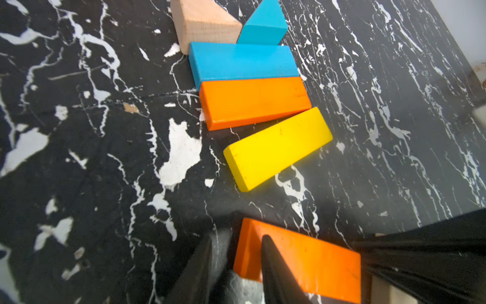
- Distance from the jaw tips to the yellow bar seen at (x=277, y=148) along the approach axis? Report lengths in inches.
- 1.8 in.
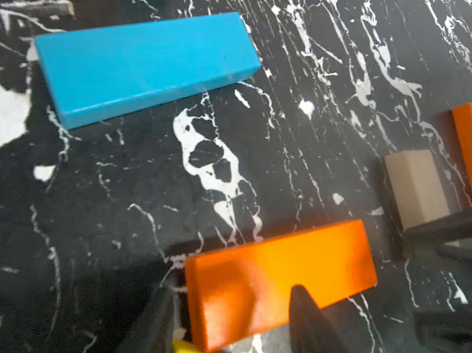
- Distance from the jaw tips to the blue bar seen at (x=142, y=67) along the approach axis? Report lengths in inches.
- 2.0 in.
